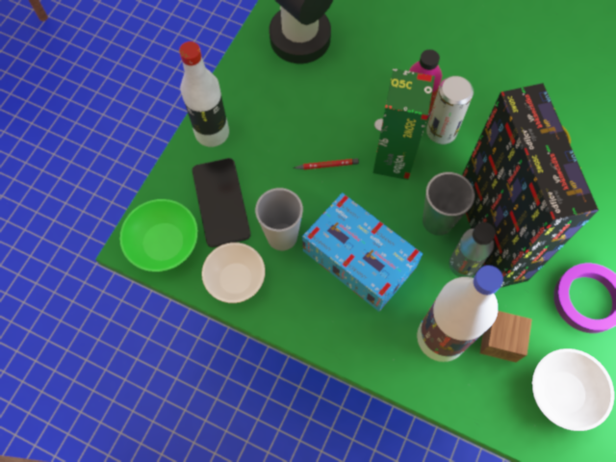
camera-to-spot at (516, 5) minus camera-to-bowl at (233, 272), in centimeters? Number only.

19.7

distance from camera to the cup at (447, 199), in centimeters? Number only.

108.4

Taking 50 cm as the threshold, is the bottle at (473, 250) beyond it from the camera? (yes/no)

yes

